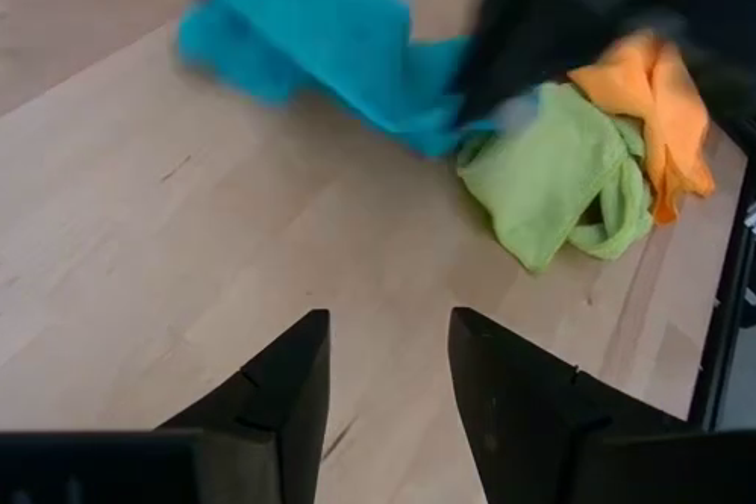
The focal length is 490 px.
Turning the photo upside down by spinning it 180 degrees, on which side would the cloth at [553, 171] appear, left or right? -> left
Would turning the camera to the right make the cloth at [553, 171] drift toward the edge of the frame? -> no
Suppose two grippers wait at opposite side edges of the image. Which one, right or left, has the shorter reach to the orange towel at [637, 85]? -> right
